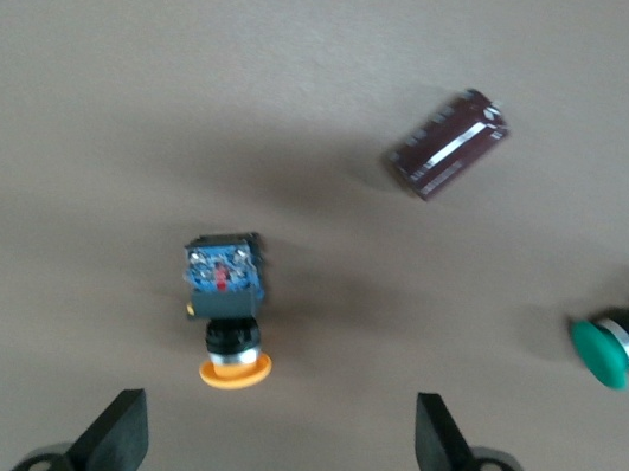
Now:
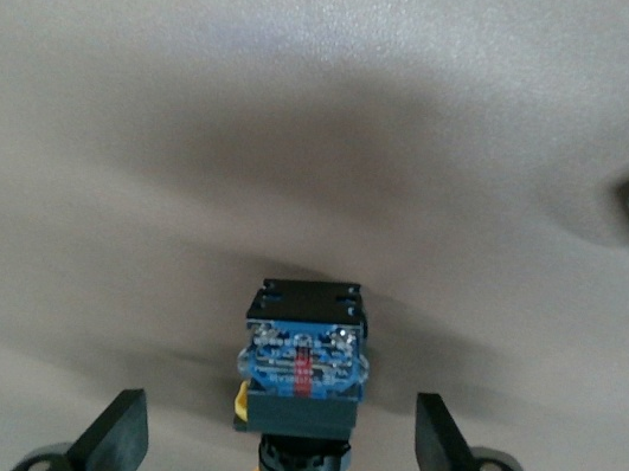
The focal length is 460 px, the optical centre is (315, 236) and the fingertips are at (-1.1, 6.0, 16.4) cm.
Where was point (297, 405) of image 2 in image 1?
[220, 298]
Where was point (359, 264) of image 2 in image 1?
[255, 220]
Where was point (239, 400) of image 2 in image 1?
[188, 303]
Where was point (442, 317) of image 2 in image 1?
[311, 248]
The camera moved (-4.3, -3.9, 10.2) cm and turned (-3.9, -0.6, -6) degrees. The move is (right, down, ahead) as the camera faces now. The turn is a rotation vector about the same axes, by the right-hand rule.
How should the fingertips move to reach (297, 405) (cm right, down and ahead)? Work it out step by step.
Match in image 1: (220, 298)
Lens distortion: small
Without the rotation = (220, 298) rotated by (3.9, 0.6, 6) degrees = (221, 256)
Parallax in y = 256 − 405 = -149 px
Pixels from centre = 256 − 236 = 20 px
Depth = (focal length × move down − pixels from centre × move ahead) ÷ parallax = (460 × (-3.9) − 20 × 10.2) ÷ (-149) = (-1794 − 204) ÷ (-149) = -1998 ÷ (-149) = 13.4 cm
Right of the camera = (x − centre x) × depth ÷ focal length = (297 − 315) × 13.4 ÷ 460 = -0.5 cm
Down from the camera = (y − centre y) × depth ÷ focal length = (405 − 236) × 13.4 ÷ 460 = 4.9 cm
Offset = (right, down, depth) − fingertips = (-0.5, 4.9, 13.4) − (-1.1, 6.0, 16.4) = (0.6, -1.1, -3.0) cm
Is that point where the fingertips would close? maybe
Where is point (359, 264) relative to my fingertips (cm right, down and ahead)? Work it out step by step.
Match in image 1: (255, 220)
Lens distortion: small
Without the rotation = (255, 220) rotated by (3.9, 0.6, 6) degrees = (263, 183)
Parallax in x = 263 − 359 = -96 px
Pixels from centre = 263 − 315 = -52 px
Depth = (focal length × move right − pixels from centre × move ahead) ÷ parallax = (460 × (-4.3) − (-52) × 10.2) ÷ (-96) = (-1978 − (-530.4)) ÷ (-96) = -1447.6 ÷ (-96) = 15.1 cm
Right of the camera = (x − centre x) × depth ÷ focal length = (359 − 315) × 15.1 ÷ 460 = 1.4 cm
Down from the camera = (y − centre y) × depth ÷ focal length = (264 − 236) × 15.1 ÷ 460 = 0.9 cm
Offset = (right, down, depth) − fingertips = (1.4, 0.9, 15.1) − (-1.1, 6.0, 16.4) = (2.5, -5.1, -1.3) cm
Is that point where the fingertips would close? no
